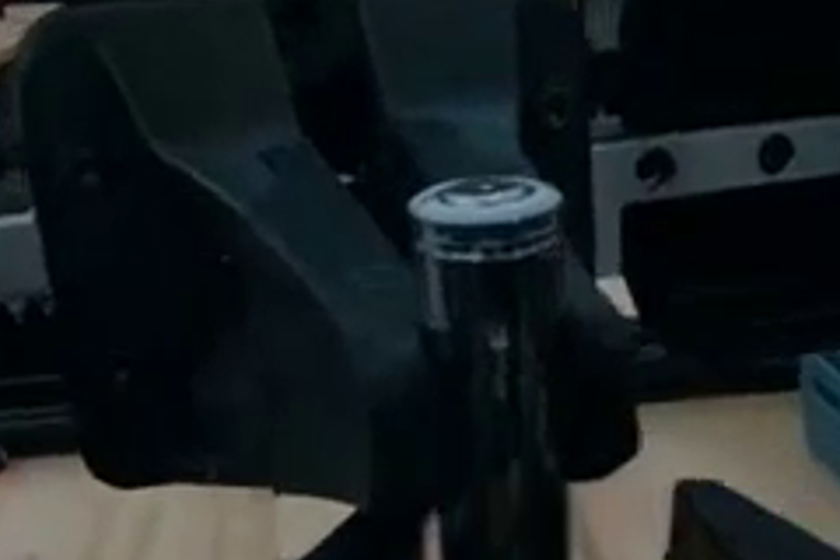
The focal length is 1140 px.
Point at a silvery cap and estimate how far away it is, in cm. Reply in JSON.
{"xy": [488, 222], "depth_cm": 7.9}
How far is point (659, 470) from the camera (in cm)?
57.1
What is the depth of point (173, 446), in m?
0.142
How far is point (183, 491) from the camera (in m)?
0.578
